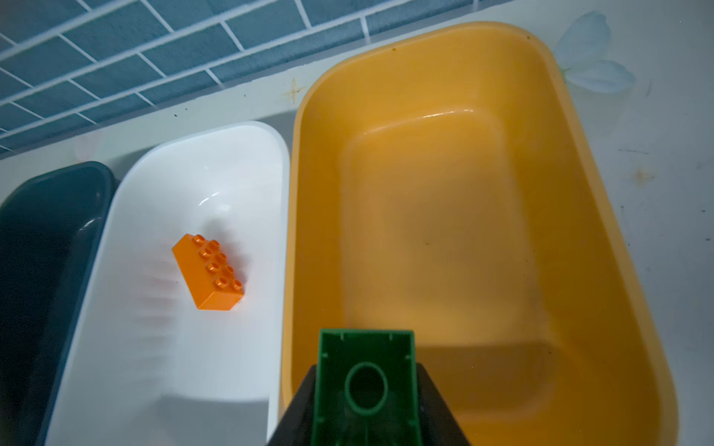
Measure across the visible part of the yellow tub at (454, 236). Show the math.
Actual size ≈ 16.4 cm
Edges: (288, 234), (620, 234)
Size in pixels = 620 - 288 = 332 px
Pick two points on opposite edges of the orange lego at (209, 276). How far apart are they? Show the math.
Actual size ≈ 7.0 cm
Edges: (187, 234), (227, 310)
Size in pixels = √((227 - 187)² + (310 - 234)²) = 86 px
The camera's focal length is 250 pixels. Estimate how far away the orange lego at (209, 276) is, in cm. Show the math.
Depth = focal length × actual size / size in pixels = 250 × 7.0 / 86 = 20.3 cm
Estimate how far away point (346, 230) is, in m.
0.212
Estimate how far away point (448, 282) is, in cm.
18.1
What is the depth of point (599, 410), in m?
0.117
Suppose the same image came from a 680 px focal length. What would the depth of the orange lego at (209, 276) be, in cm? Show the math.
Depth = focal length × actual size / size in pixels = 680 × 7.0 / 86 = 55.3 cm
